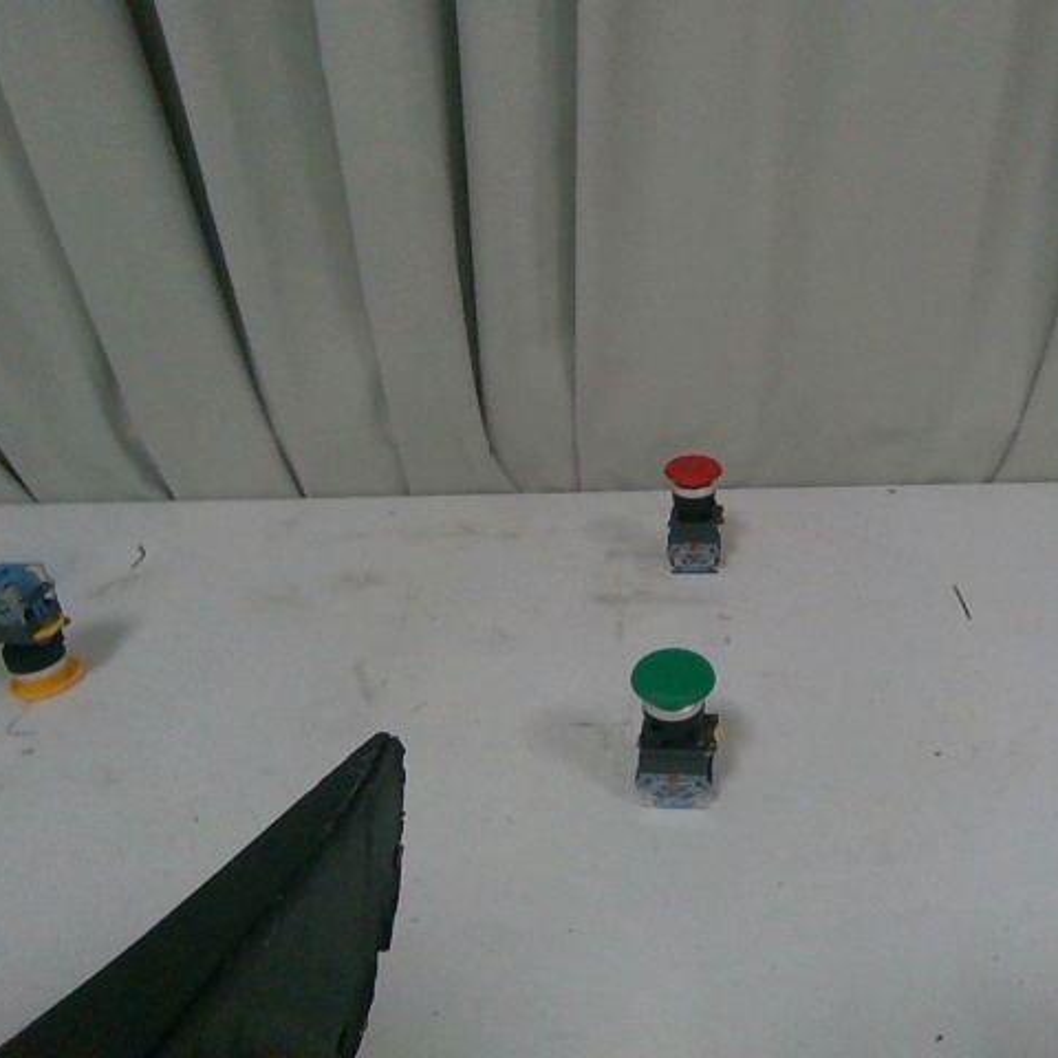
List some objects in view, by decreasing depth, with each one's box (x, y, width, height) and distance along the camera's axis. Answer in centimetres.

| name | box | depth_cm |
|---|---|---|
| red push button | [666, 454, 57, 38] | 57.5 |
| green push button | [630, 648, 86, 73] | 39.1 |

